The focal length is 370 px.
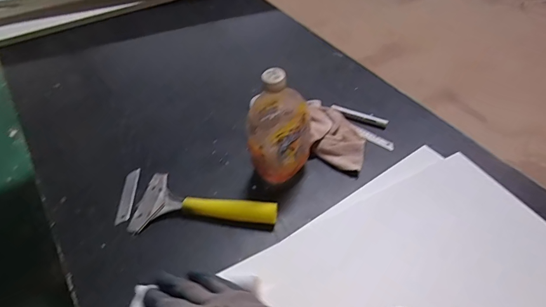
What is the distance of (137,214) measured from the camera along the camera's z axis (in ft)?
1.845

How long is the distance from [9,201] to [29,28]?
0.869 metres

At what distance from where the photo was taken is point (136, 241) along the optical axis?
53.3cm

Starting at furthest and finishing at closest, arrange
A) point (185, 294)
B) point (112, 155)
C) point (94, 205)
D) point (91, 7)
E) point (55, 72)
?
point (91, 7) > point (55, 72) > point (112, 155) > point (94, 205) > point (185, 294)

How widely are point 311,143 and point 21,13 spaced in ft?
2.645

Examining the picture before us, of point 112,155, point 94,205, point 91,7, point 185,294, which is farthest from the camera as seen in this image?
point 91,7

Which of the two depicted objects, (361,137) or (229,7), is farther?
(229,7)

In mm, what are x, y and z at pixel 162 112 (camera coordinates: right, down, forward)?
(-218, -81, 735)

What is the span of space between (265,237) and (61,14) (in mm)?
820

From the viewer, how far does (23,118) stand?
2.385 feet

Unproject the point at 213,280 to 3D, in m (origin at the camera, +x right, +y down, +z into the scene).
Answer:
(-0.069, 0.147, 0.430)

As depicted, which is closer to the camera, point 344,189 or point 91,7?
point 344,189

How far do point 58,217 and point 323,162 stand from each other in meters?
0.429

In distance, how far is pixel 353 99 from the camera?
2.573ft

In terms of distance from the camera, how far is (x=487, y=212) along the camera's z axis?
549 mm

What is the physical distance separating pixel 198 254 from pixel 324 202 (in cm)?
21.0

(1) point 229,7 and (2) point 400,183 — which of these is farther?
(1) point 229,7

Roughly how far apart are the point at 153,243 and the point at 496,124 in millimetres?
1960

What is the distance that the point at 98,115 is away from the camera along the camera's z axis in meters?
0.746

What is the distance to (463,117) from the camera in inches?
76.88

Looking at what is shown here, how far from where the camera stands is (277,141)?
0.530 meters

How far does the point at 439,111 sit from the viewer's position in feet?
6.428

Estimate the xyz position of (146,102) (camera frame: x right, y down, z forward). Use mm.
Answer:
(-257, -104, 753)
